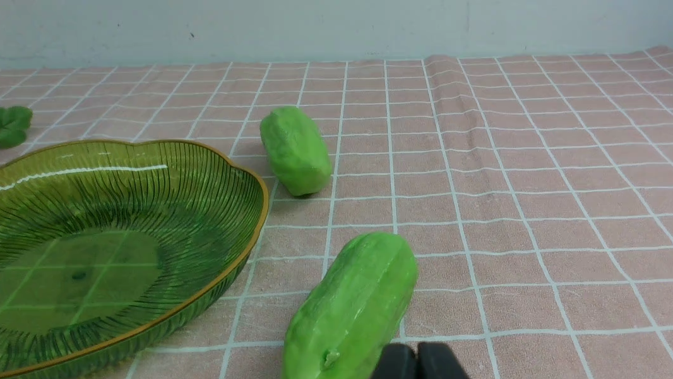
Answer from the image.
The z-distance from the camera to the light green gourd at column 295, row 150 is 433 millimetres.
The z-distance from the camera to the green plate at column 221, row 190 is 430 millimetres.
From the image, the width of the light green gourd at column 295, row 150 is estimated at 47 millimetres.
